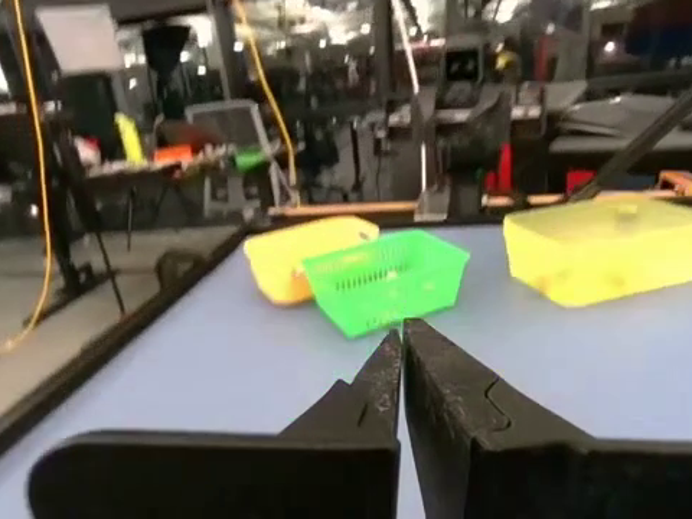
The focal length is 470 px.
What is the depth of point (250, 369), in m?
0.40
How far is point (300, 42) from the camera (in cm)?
281.3
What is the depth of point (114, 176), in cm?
209.4
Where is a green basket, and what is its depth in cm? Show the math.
Position in the image: (382, 281)
Edges: (317, 302), (469, 254)
Size in the image = √((469 - 317)² + (302 - 254)²) = 159 px
Real size ≈ 15.8 cm
Depth = focal length × real size / size in the image = 470 × 15.8 / 159 = 46.7 cm
